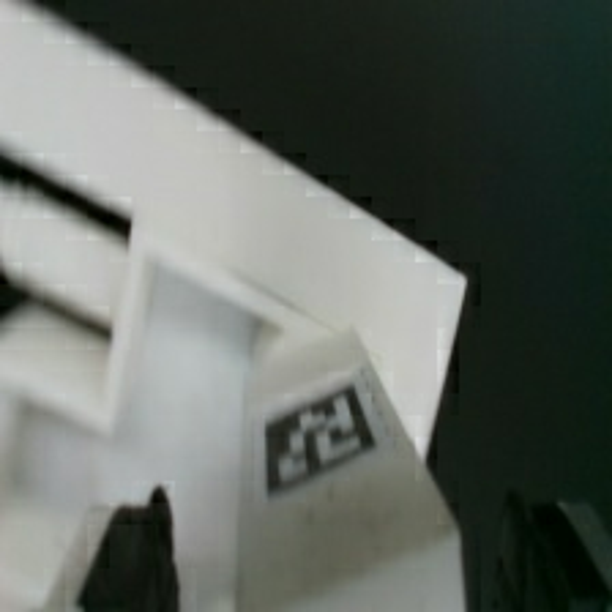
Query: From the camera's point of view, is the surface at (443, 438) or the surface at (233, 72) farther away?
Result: the surface at (443, 438)
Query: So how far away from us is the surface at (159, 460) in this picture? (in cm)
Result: 15.0 cm
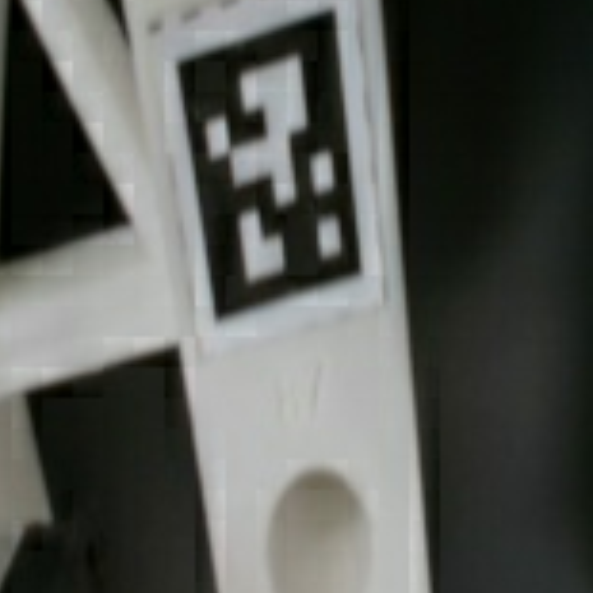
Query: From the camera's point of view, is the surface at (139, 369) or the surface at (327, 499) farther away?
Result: the surface at (139, 369)
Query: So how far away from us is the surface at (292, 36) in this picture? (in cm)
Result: 7.4 cm
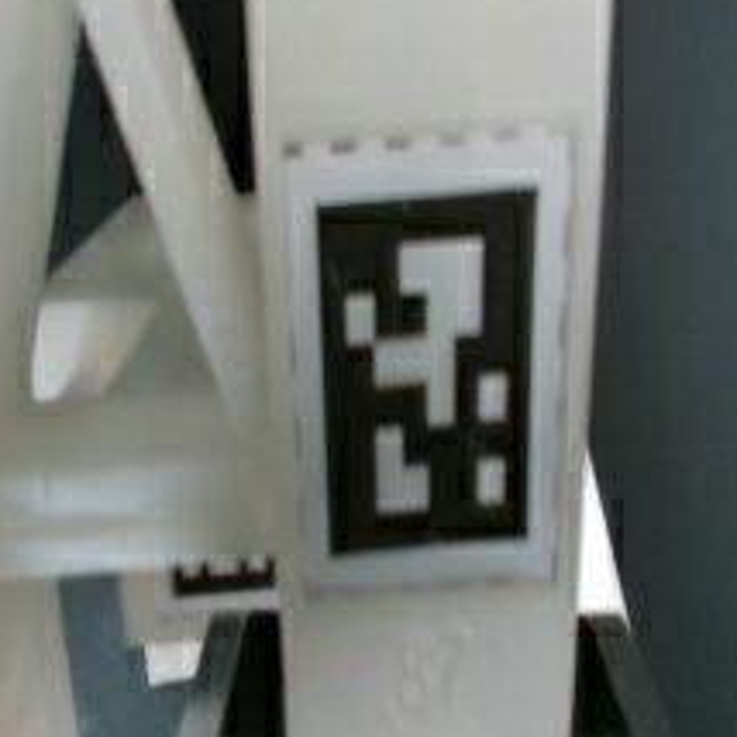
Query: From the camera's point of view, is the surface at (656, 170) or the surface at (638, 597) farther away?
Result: the surface at (638, 597)
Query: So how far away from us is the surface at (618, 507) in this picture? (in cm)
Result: 22.1 cm
